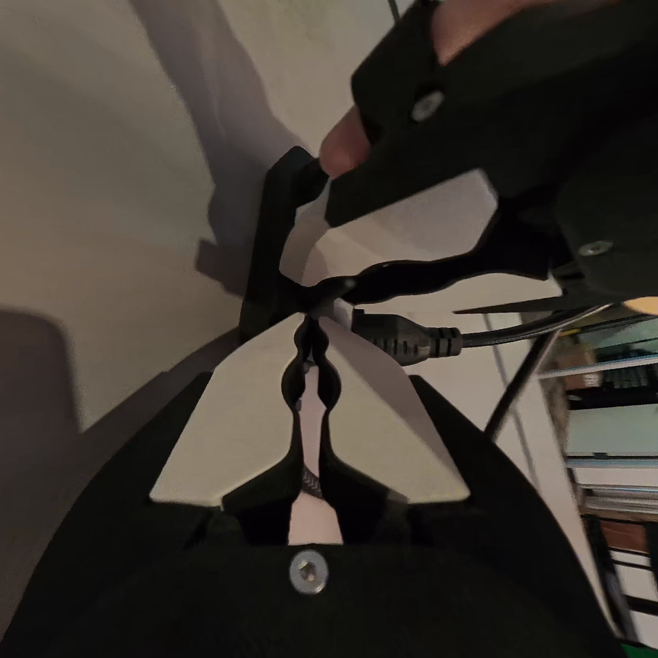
Operator: Does the gap between the lens and the spot at (651, 594) exceed 500 cm?
Options: Yes | No
Robot: No
Operator: Which has the lower depth value, the spot at (194, 622) or the spot at (608, 524)?
Options: the spot at (194, 622) | the spot at (608, 524)
Robot: the spot at (194, 622)
Operator: For this image, is the spot at (61, 94) less than 7.8 cm away from the camera?
Options: No | Yes
Robot: No
Operator: What's the distance between the spot at (651, 594) and the spot at (245, 390)?
Options: 329 cm | 160 cm | 38 cm | 77 cm
Robot: 329 cm
Operator: closer to camera: the spot at (439, 248) or the spot at (313, 533)?
Options: the spot at (313, 533) | the spot at (439, 248)
Robot: the spot at (439, 248)
